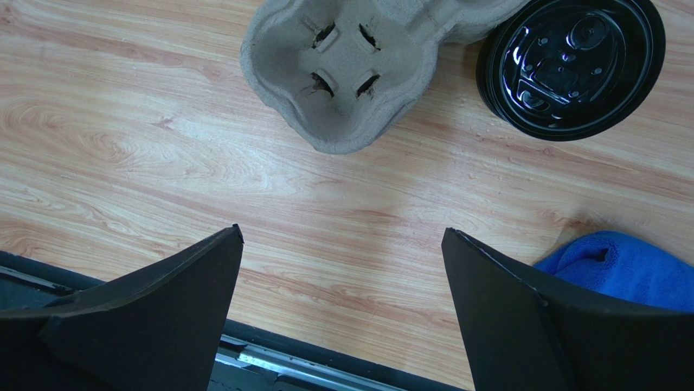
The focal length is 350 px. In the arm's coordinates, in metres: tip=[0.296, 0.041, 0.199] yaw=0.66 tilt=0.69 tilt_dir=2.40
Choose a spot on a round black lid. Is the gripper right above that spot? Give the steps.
Round black lid: pixel (570, 65)
Spot straight below the gripper: (371, 172)
Error right in the image ≈ 0.131 m
Error up in the image ≈ 0.081 m
Image right, in the arm's axes = (cos(yaw), sin(yaw)) = (cos(0.66), sin(0.66)) = (0.790, 0.613)
Image up, in the arm's axes = (-sin(yaw), cos(yaw)) = (-0.613, 0.790)
Move = error right × image right + error up × image up = 0.131 × (0.790, 0.613) + 0.081 × (-0.613, 0.790) = (0.054, 0.144) m
New position = tip + move = (0.296, 0.041) + (0.054, 0.144) = (0.350, 0.185) m
Length of the move = √(0.054² + 0.144²) = 0.154 m
Lined up (within 0.02 m)? 0.154 ≥ 0.02, so no
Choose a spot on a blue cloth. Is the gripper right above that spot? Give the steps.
Blue cloth: pixel (608, 262)
Spot straight below the gripper: (371, 172)
Error right in the image ≈ 0.183 m
Error up in the image ≈ -0.058 m
Image right, in the arm's axes = (cos(yaw), sin(yaw)) = (cos(0.66), sin(0.66)) = (0.790, 0.613)
Image up, in the arm's axes = (-sin(yaw), cos(yaw)) = (-0.613, 0.790)
Move = error right × image right + error up × image up = 0.183 × (0.790, 0.613) + (-0.058) × (-0.613, 0.790) = (0.180, 0.066) m
New position = tip + move = (0.296, 0.041) + (0.180, 0.066) = (0.476, 0.107) m
Length of the move = √(0.180² + 0.066²) = 0.192 m
Lined up (within 0.02 m)? 0.192 ≥ 0.02, so no
